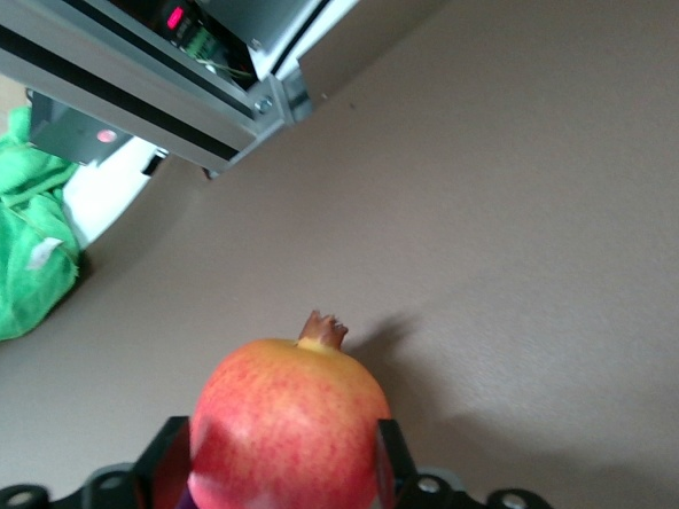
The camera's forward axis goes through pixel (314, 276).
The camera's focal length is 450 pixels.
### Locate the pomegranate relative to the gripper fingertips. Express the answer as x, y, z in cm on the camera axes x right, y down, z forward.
(0.2, -0.3, -4.1)

